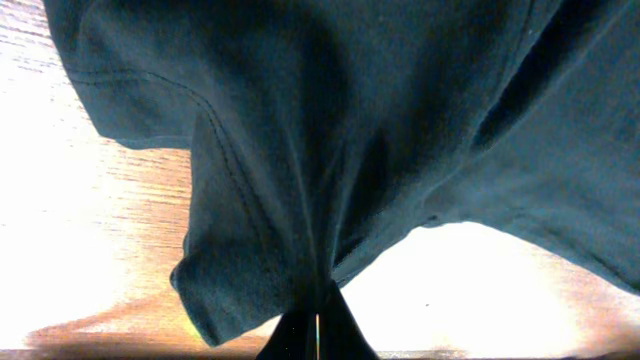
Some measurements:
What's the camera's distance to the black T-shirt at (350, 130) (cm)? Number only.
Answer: 11.8
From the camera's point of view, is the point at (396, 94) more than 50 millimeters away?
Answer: yes
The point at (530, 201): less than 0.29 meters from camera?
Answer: yes
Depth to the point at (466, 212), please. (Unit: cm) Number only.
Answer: 16.2
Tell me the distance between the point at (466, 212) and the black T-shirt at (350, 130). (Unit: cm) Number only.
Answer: 8.4
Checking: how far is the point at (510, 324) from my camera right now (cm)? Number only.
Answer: 24.8
